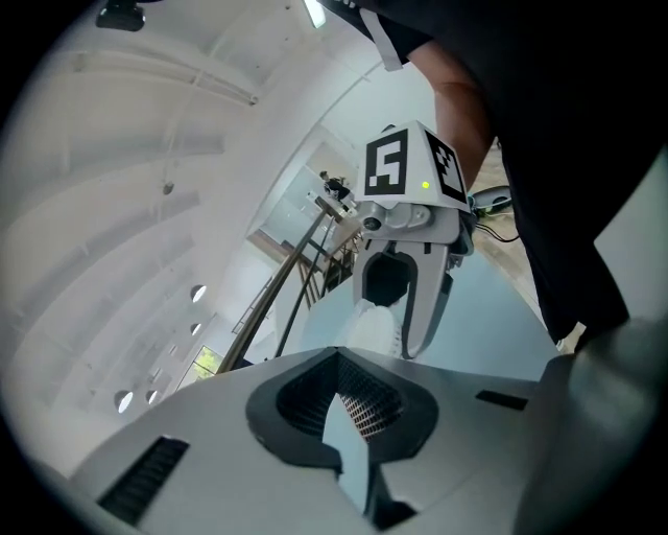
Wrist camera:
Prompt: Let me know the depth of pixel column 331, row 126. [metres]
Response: ~2.886 metres

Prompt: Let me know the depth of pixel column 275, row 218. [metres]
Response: ~4.880 metres

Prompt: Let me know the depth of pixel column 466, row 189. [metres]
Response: ~0.107 metres

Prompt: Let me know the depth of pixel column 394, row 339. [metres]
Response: ~0.115 metres

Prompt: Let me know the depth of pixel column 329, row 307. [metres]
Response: ~0.756 metres

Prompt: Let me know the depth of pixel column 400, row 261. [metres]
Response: ~0.167 metres

